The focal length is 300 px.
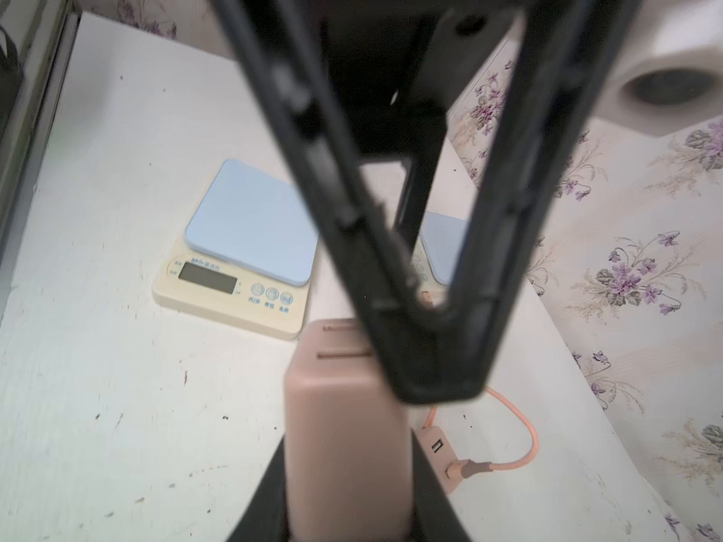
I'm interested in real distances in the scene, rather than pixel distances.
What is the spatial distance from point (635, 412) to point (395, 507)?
2.062 feet

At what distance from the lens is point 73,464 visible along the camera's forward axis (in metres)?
0.193

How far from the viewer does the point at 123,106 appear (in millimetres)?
353

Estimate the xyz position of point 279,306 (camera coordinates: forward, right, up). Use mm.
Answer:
(299, -81, -32)

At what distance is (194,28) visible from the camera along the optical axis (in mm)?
512

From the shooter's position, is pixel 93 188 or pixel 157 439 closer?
pixel 157 439

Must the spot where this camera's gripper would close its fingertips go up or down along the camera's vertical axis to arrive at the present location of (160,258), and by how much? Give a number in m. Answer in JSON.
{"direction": "up", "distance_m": 0.061}

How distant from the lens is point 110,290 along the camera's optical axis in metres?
0.252

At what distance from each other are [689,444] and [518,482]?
304 millimetres

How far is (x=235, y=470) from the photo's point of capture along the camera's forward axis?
0.765 feet

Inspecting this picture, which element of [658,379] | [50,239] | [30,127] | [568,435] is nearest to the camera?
[50,239]

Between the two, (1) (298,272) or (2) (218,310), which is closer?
(2) (218,310)

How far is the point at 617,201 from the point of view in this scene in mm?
516

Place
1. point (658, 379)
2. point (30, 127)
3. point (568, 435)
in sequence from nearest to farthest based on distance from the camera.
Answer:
point (30, 127)
point (568, 435)
point (658, 379)

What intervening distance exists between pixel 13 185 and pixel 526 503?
1.929 feet

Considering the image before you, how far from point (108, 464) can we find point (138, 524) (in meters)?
0.042

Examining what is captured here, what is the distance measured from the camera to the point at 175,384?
9.52 inches

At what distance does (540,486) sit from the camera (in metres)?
0.370

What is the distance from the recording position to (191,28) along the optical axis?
510mm

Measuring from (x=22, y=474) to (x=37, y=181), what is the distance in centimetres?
23.0

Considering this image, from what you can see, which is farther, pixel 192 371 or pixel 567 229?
pixel 567 229

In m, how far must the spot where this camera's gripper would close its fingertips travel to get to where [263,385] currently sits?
0.204

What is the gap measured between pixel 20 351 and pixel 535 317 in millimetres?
650

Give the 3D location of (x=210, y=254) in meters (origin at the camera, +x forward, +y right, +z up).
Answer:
(0.285, -0.144, 0.015)

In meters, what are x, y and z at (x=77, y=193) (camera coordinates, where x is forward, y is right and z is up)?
(0.278, -0.270, 0.069)

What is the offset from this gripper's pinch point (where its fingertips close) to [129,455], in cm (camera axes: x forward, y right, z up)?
(11.2, -16.0, -7.1)

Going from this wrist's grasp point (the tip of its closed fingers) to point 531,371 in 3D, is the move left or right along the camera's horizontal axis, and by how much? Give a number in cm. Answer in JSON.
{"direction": "right", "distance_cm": 25.7}
